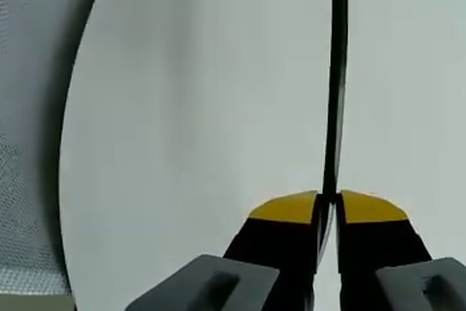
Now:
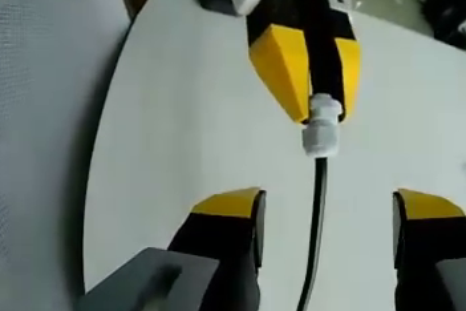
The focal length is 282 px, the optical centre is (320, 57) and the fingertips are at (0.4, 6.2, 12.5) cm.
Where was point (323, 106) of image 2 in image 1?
out of view
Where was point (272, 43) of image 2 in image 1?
out of view
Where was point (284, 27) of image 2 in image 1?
out of view
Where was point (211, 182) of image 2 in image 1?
[210, 82]
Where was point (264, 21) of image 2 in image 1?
out of view
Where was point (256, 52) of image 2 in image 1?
out of view
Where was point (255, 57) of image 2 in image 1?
out of view
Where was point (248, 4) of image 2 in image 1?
out of view
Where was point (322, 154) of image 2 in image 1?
out of view
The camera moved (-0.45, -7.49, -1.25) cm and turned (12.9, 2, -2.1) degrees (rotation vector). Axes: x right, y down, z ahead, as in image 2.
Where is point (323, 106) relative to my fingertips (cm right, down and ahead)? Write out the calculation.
Same point in image 1: out of view, so can't triangulate
Estimated depth ≈ 13.4 cm
Right of the camera = (x - centre x) * depth / focal length = (323 - 320) * 13.4 / 282 = 0.1 cm
Down from the camera = (y - centre y) * depth / focal length = (106 - 57) * 13.4 / 282 = 2.3 cm
From the fingertips = (right, down, depth) - fingertips = (0.1, 2.3, 13.4) - (0.4, 6.2, 12.5) = (-0.3, -3.9, 0.9) cm
Would closing now pinch that exact spot? no
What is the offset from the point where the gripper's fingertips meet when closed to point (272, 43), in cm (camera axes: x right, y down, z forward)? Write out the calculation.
Same point in image 1: out of view, so can't triangulate
Estimated depth ≈ 13.5 cm
Right of the camera = (x - centre x) * depth / focal length = (272 - 320) * 13.5 / 282 = -2.3 cm
Down from the camera = (y - centre y) * depth / focal length = (43 - 57) * 13.5 / 282 = -0.7 cm
From the fingertips = (right, down, depth) - fingertips = (-2.3, -0.7, 13.5) - (0.4, 6.2, 12.5) = (-2.7, -6.9, 1.0) cm
Would closing now pinch that exact spot? no
